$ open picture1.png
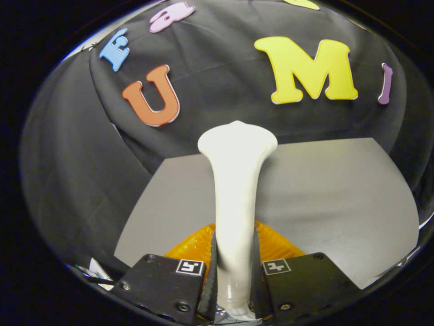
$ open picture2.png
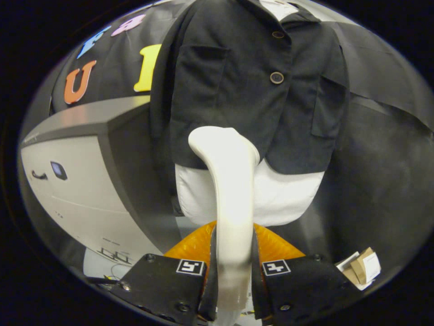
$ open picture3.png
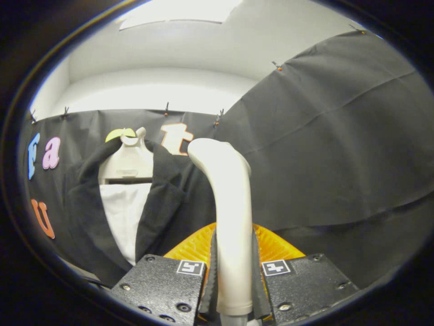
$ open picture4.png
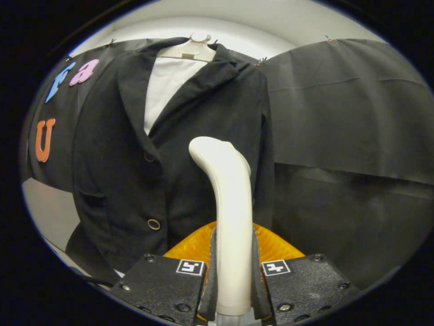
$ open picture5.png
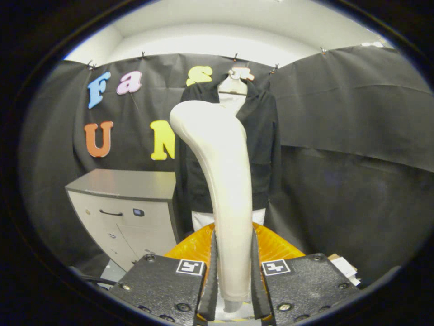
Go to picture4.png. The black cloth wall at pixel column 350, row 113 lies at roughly 11 inches from the camera.
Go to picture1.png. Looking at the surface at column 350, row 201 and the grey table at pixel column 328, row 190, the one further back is the grey table at pixel column 328, row 190.
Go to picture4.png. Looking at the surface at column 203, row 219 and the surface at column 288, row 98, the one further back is the surface at column 288, row 98.
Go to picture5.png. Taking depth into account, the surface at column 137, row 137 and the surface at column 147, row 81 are 16 inches apart.
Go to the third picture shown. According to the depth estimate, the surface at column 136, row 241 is 7 inches from the camera.
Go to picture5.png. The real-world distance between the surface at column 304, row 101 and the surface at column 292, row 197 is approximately 22 inches.
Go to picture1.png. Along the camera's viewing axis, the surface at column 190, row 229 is 8 inches out.
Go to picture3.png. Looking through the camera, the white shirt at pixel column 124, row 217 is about 8 inches away.
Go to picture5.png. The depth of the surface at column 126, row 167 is 31 inches.
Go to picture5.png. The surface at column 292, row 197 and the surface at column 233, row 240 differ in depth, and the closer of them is the surface at column 233, row 240.
